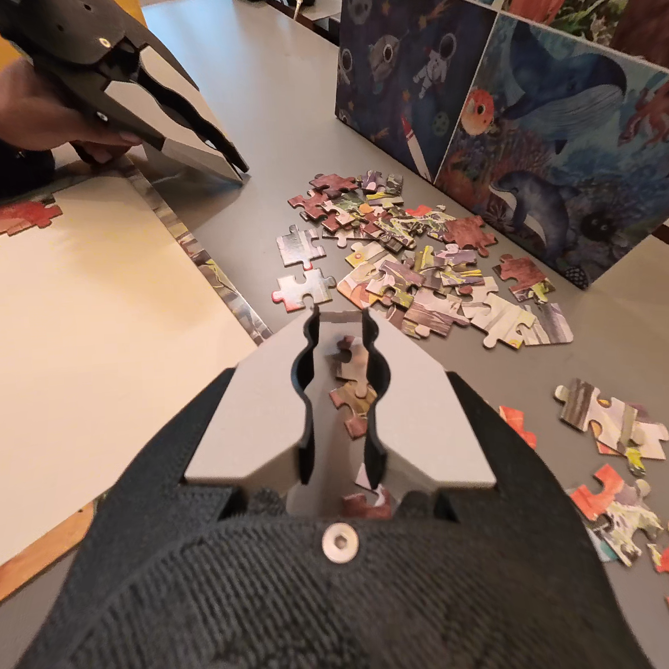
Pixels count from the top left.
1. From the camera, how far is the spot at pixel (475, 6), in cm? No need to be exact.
19
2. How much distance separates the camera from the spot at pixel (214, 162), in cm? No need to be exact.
26
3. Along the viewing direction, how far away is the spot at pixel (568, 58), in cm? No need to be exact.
17
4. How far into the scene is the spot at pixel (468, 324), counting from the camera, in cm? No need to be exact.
20
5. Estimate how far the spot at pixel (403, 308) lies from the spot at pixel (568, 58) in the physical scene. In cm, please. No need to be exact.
17
